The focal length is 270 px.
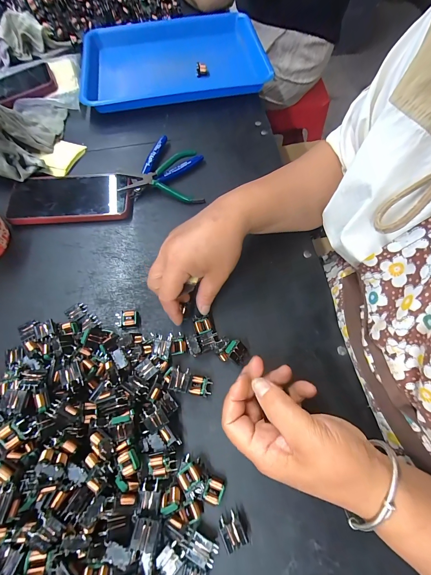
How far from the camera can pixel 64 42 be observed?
514 millimetres

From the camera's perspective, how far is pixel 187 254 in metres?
0.245

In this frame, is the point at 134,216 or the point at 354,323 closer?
the point at 354,323

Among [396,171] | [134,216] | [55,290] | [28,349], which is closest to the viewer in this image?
[396,171]

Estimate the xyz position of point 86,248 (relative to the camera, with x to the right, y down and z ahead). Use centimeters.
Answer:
(-16.9, -5.1, 34.7)

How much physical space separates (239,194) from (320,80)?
29.79 inches

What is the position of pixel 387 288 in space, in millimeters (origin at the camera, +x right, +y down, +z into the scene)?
(135, 1, 209)

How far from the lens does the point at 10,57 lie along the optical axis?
50.1 cm

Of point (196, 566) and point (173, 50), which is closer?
point (196, 566)

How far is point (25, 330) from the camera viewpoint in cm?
29.2

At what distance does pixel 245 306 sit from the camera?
0.312m

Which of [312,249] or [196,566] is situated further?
[312,249]

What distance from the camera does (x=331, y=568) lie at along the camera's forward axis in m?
0.214

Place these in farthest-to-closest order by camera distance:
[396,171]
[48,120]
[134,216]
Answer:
[48,120] → [134,216] → [396,171]

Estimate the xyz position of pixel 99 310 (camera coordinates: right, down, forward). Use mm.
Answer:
(-136, 27, 312)

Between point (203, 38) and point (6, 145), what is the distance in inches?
17.49

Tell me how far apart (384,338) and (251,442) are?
129 mm

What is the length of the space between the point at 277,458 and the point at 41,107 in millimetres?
589

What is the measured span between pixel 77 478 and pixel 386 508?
0.735ft

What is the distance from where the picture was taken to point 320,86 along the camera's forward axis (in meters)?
0.787

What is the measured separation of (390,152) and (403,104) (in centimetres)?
3.1

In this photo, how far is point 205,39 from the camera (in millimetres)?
540

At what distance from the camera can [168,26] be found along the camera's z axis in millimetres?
517
